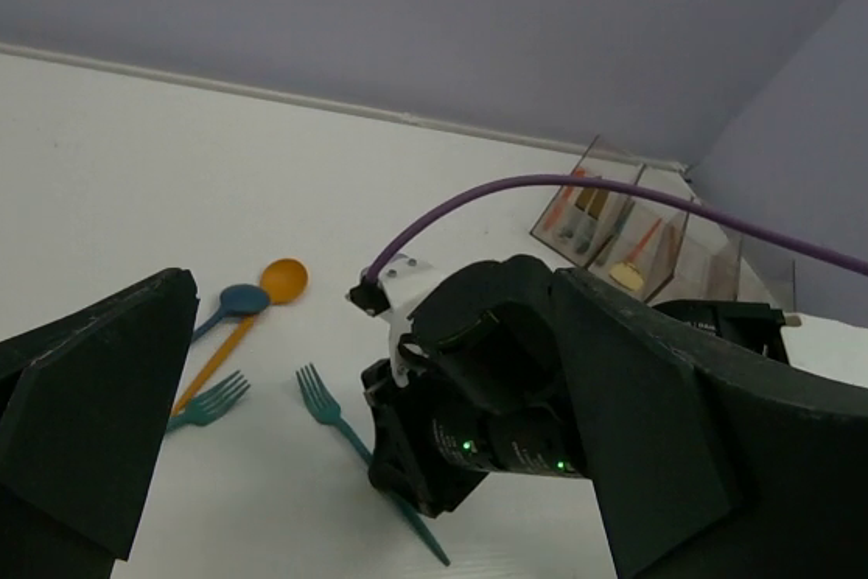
### So, are my fingers currently left of the blue spoon at (x=243, y=299)? Answer in JSON.
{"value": false}

### Would the fingers be to the left of the orange-bowled spoon at (x=285, y=276) in this picture? Answer in JSON.
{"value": false}

### If the gripper moves 4in straight forward, do its fingertips overshoot the position level with the orange-bowled spoon at (x=285, y=276)? Answer in JSON.
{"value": false}

